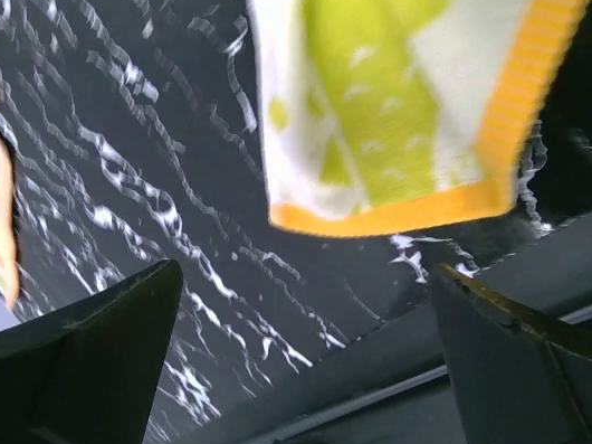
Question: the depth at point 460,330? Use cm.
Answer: 12.1 centimeters

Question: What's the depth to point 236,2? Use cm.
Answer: 19.3 centimeters

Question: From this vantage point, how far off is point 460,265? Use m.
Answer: 0.187 meters

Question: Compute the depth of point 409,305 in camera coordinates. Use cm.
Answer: 21.1 centimeters

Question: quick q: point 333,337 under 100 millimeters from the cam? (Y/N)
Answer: N

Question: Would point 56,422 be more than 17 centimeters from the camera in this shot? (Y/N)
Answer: N

